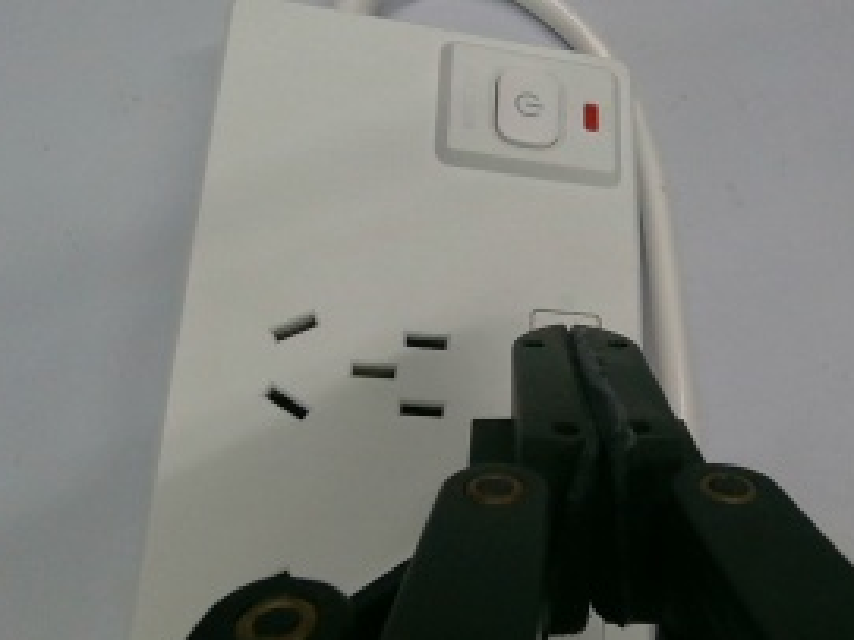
Quick check: width of the power button located at (530, 111) (millimetres)? No need to be exact. Say it as you would aloud.
Thirteen millimetres
Please report the distance between the lens and the power button located at (530, 111). Use millimetres. No need to be exact. Say it as you would aloud.
One hundred thirty-seven millimetres
